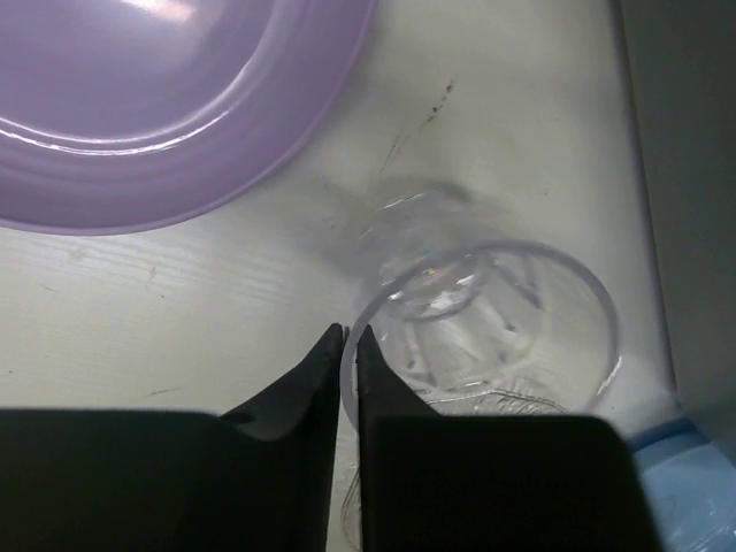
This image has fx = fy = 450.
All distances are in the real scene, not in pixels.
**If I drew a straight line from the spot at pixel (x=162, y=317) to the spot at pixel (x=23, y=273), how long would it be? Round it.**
2 inches

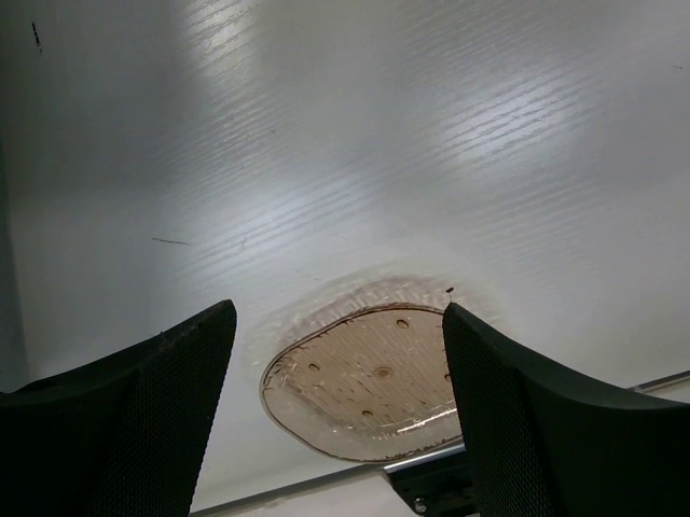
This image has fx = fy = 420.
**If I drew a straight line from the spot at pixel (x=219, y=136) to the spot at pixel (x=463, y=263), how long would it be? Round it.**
5 inches

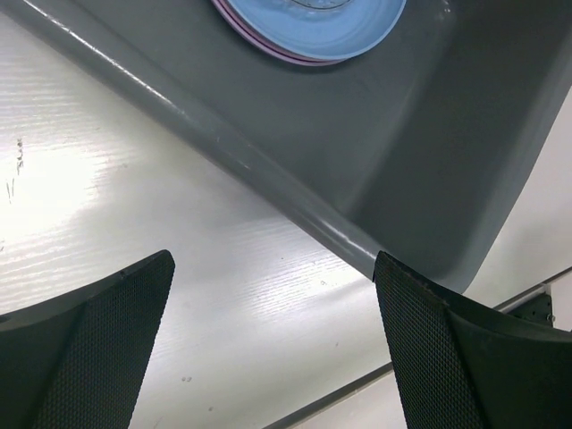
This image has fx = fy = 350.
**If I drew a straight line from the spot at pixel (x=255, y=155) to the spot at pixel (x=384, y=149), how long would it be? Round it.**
9 inches

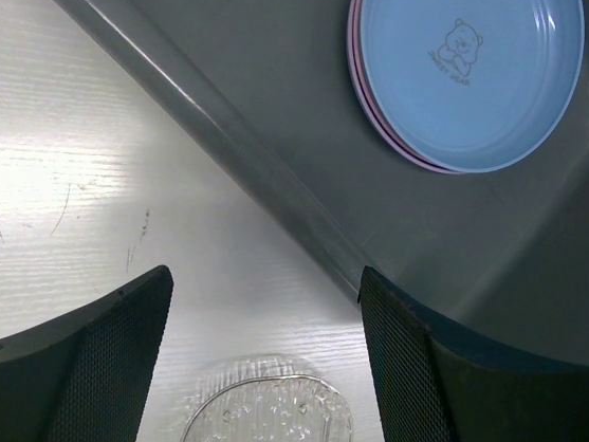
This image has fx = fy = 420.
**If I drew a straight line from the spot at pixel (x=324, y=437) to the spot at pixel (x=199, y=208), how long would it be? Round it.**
9 inches

